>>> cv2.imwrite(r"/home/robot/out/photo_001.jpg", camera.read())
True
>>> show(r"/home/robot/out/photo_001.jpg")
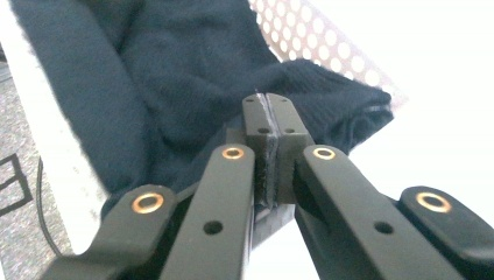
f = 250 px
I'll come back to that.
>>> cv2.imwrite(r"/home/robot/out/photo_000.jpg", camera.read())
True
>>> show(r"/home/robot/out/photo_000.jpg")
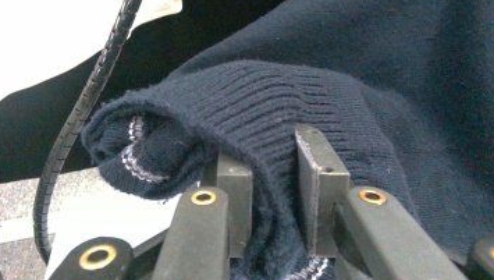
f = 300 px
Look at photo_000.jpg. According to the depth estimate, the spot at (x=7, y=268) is 37 in from the camera.
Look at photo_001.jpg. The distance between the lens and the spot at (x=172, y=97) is 9 in.
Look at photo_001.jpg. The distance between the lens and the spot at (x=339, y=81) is 7 in.
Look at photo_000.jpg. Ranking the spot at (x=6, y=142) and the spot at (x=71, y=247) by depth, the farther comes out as the spot at (x=6, y=142).
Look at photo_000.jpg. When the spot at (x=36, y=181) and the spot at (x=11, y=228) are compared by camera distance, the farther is the spot at (x=36, y=181).
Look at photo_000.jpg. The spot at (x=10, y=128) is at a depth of 36 in.
